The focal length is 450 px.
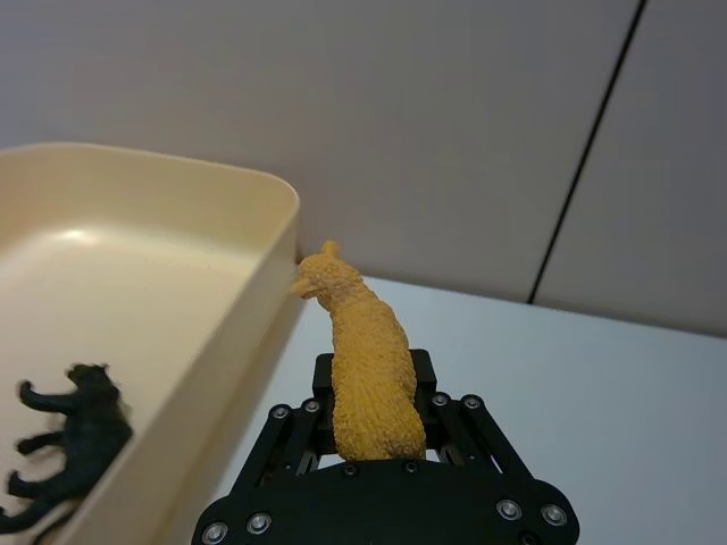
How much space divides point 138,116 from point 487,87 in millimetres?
259

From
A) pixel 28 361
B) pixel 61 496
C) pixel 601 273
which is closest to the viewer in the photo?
pixel 61 496

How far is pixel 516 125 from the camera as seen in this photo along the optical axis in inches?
11.07

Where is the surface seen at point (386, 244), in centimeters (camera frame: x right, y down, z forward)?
(2.0, -2.3, 36.3)

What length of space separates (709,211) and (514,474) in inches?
10.46

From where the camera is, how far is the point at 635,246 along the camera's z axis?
313mm

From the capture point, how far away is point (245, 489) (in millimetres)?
118

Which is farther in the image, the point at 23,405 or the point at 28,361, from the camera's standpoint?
the point at 28,361

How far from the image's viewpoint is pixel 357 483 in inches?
4.26

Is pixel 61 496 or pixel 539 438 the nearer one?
pixel 61 496

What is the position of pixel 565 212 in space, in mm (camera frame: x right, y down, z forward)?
(141, -42, 310)

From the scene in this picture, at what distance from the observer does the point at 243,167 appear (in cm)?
34.8

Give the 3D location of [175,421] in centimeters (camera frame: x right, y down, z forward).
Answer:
(-8.3, 6.6, 19.8)

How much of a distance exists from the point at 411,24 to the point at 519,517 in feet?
0.842

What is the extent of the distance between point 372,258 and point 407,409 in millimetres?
242

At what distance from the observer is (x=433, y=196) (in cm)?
32.7

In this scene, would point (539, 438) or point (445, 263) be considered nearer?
point (539, 438)

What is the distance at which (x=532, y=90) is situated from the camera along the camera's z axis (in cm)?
26.6

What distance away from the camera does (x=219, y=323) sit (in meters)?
0.217

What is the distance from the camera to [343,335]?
0.511ft

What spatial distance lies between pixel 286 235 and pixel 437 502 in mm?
210

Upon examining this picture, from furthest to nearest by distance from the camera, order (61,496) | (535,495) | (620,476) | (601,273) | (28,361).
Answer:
(601,273)
(28,361)
(620,476)
(61,496)
(535,495)

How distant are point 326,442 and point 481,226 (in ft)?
0.760
